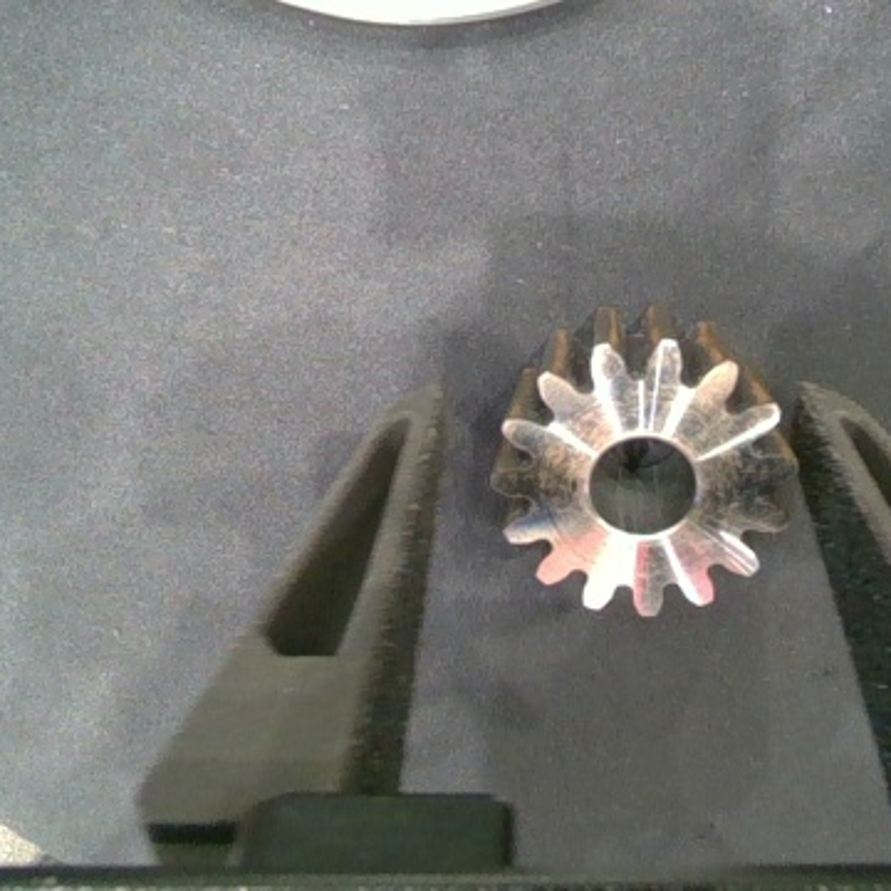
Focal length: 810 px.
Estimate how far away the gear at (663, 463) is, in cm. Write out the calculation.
Real size ≈ 3.8 cm
Edges: (505, 439), (784, 483)
Size in pixels = sqrt((784 - 505)^2 + (483 - 439)^2) = 282 px
Depth = focal length * real size / size in pixels = 810 * 3.8 / 282 = 10.9 cm
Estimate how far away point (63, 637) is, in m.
0.160
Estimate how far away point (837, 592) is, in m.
0.102
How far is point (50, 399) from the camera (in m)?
0.140
